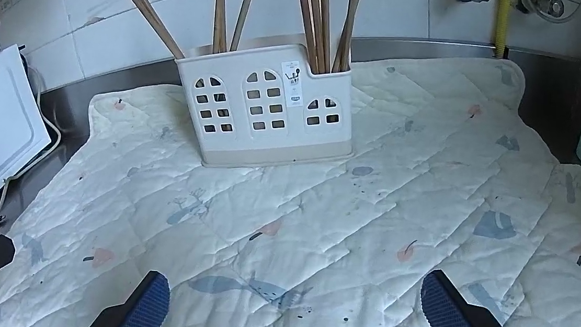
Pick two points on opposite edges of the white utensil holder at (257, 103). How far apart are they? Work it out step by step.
Physical size ≈ 18.7 cm
Edge pixels: (189, 110), (350, 92)
Apparent size = √((350 - 189)² + (110 - 92)²) = 162 px
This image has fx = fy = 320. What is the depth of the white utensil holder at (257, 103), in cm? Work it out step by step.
Depth = focal length × physical size / apparent size = 320 × 18.7 / 162 = 36.9 cm
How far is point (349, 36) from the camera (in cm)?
29.2
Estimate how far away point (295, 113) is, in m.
0.353
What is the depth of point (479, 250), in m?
0.240
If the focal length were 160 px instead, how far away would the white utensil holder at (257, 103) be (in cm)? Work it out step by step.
Depth = focal length × physical size / apparent size = 160 × 18.7 / 162 = 18.5 cm
